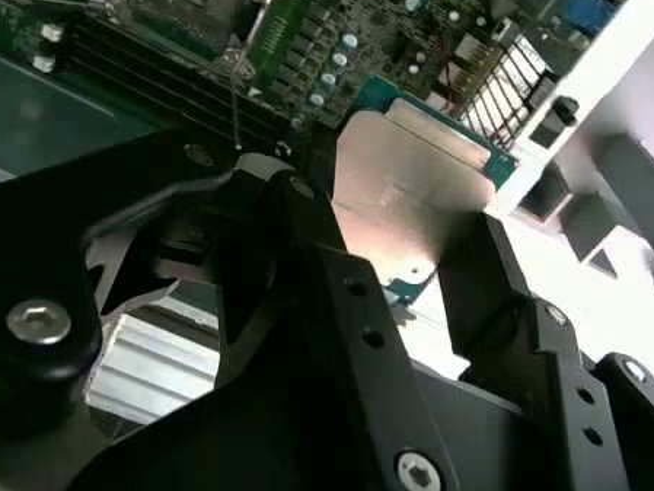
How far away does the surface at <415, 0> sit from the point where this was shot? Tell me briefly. From the viewpoint of this photo, the surface at <415, 0> is 31.3 centimeters away.
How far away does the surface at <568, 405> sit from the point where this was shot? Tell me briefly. From the viewpoint of this photo, the surface at <568, 405> is 8.6 centimeters away.
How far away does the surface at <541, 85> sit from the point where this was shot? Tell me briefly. From the viewpoint of this photo, the surface at <541, 85> is 21.0 centimeters away.
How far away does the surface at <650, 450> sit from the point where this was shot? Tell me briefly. From the viewpoint of this photo, the surface at <650, 450> is 9.6 centimeters away.
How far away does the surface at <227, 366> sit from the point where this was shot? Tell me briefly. From the viewpoint of this photo, the surface at <227, 366> is 10.1 centimeters away.
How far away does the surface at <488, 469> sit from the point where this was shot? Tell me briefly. From the viewpoint of this photo, the surface at <488, 469> is 7.5 centimeters away.
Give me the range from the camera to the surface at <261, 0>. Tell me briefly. In camera coordinates, the surface at <261, 0> has a depth of 32.6 centimeters.
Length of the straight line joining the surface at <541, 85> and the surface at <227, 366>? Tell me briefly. Measured point to point, the surface at <541, 85> and the surface at <227, 366> are 16.7 centimeters apart.
